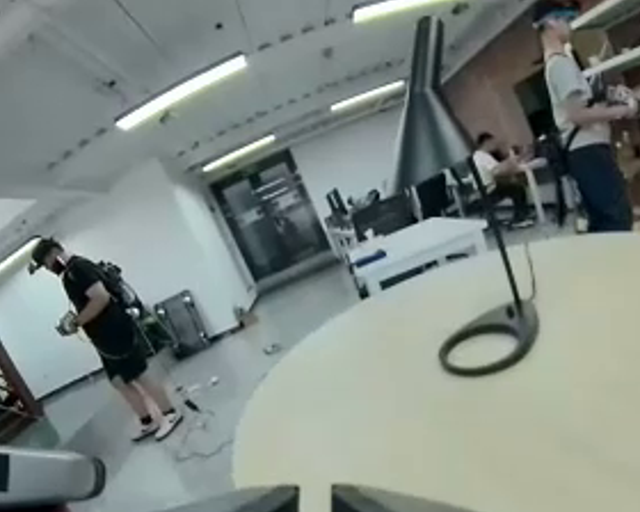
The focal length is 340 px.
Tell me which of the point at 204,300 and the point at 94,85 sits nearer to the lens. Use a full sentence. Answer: Between the point at 204,300 and the point at 94,85, the one more in the foreground is the point at 94,85.
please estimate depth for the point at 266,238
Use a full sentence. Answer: Relative to the camera, the point at 266,238 sits at a depth of 5.09 meters.
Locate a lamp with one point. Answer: 490,346
